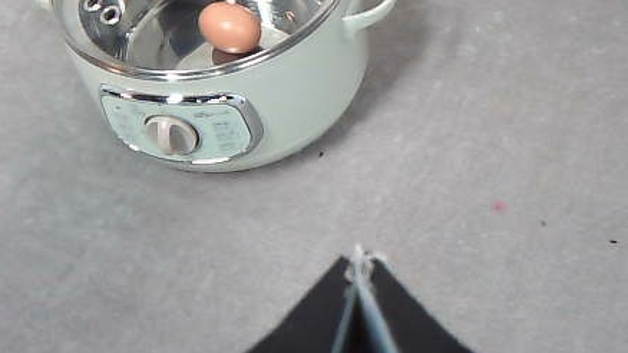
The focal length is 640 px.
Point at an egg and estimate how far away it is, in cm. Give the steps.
Location: (230, 25)
Endpoints: (200, 27), (260, 27)
Size in the image = 260 - 200 = 60 px
Physical size ≈ 4.8 cm
Distance = focal length · physical size / size in the image = 640 · 4.8 / 60 = 51.2 cm
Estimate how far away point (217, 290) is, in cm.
49.3
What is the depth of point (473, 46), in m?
0.617
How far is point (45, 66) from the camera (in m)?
0.641
